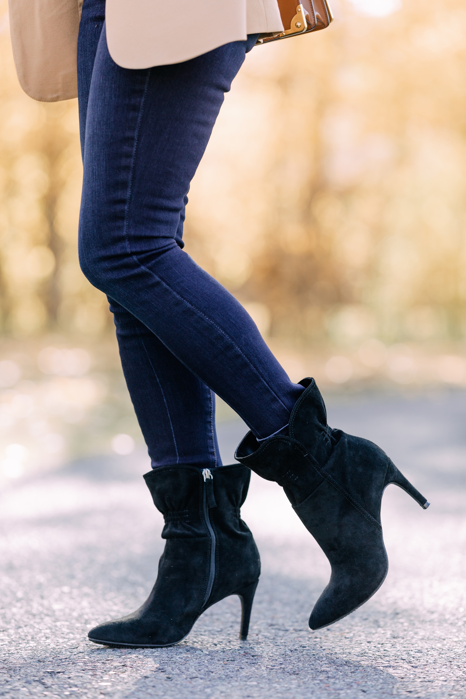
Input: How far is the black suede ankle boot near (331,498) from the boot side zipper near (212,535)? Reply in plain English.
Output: It's about 0.19 m.
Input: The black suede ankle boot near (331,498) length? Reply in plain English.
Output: 0.30 m.
